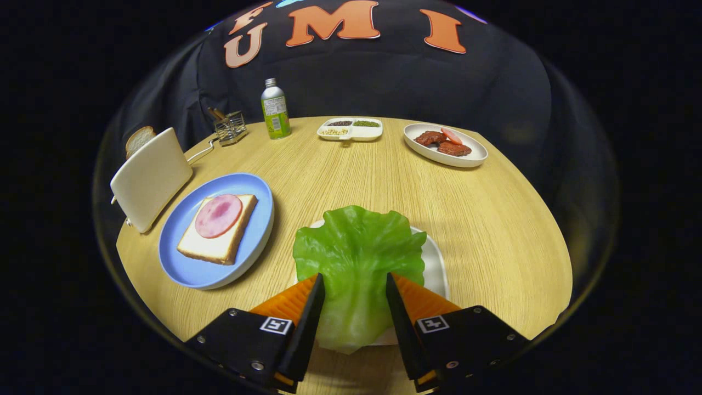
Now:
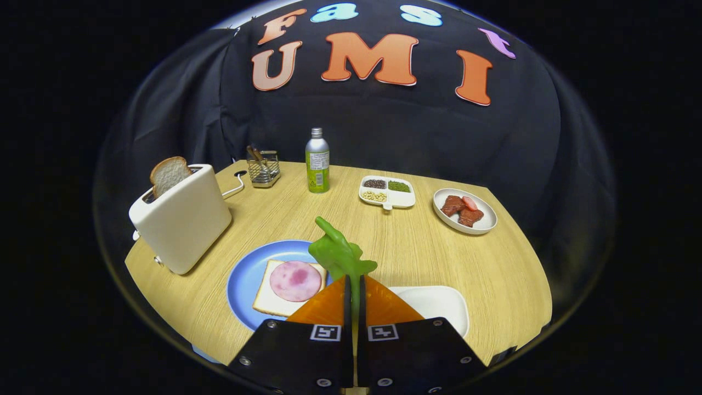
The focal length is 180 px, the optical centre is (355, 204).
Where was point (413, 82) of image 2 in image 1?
[377, 35]
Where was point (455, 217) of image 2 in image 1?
[432, 148]
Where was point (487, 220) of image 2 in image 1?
[475, 155]
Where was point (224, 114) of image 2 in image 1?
[202, 96]
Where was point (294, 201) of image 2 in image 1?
[252, 148]
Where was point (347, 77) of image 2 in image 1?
[310, 40]
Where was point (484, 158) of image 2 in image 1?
[469, 102]
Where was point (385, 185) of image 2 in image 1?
[350, 124]
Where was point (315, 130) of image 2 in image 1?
[268, 80]
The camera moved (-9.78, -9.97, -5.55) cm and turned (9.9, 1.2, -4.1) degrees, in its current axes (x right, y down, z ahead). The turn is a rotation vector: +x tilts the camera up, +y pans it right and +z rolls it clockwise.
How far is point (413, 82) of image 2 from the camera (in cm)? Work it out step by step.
Same point in image 1: (377, 35)
Lens distortion: too large to triangulate
Estimated depth ≈ 47.6 cm
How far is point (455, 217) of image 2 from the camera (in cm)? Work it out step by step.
Same point in image 1: (432, 148)
Lens distortion: too large to triangulate
Estimated depth ≈ 42.9 cm
